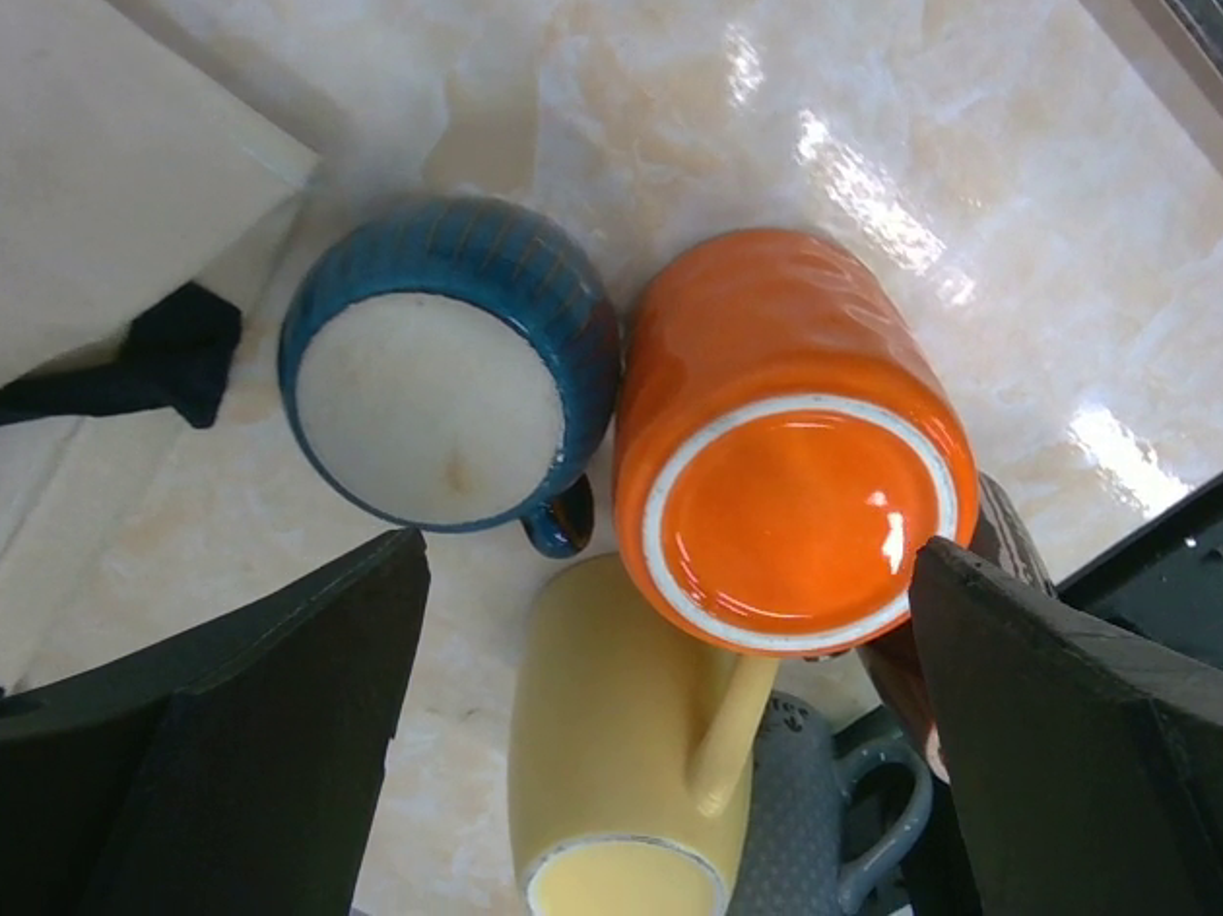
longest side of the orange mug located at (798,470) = 11.2 cm
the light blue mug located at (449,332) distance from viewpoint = 18.8 cm
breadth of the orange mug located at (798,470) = 7.5 cm
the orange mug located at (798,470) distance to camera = 18.0 cm
